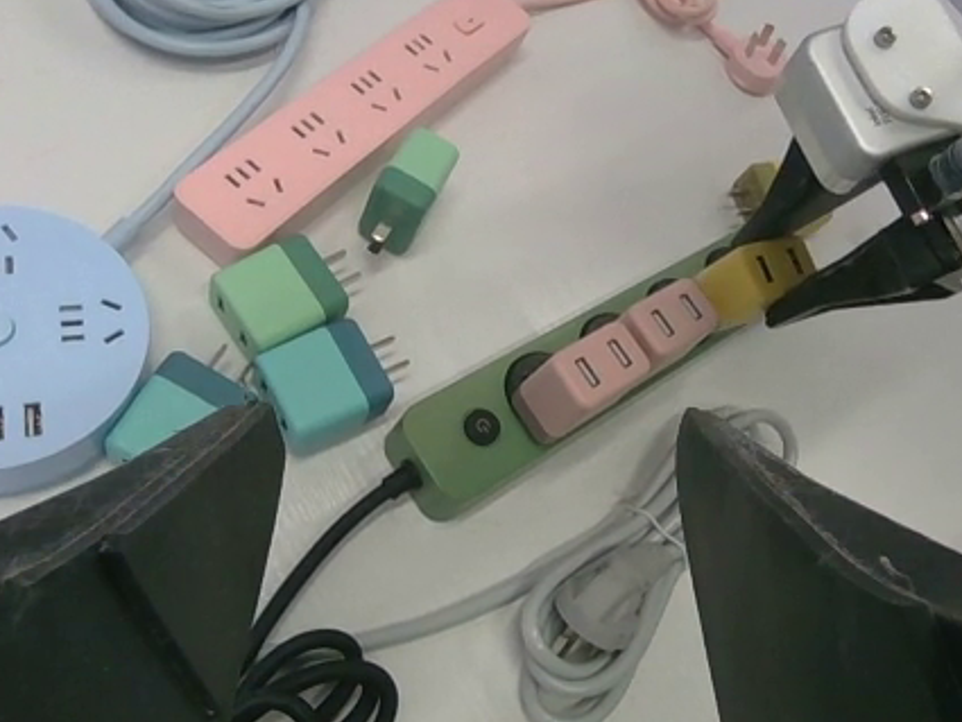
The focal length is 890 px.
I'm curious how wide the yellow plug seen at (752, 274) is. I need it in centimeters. Approximately 2.6 cm.
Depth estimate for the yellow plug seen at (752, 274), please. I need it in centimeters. Close to 37.2 cm.
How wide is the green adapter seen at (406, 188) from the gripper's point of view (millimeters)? I'd put it at 25 mm.
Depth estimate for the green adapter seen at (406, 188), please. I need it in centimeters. Roughly 39.5 cm from the viewpoint.
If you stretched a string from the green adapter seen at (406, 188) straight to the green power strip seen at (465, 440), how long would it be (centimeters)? ~11.5 cm
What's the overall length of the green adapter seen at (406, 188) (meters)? It comes to about 0.060 m.
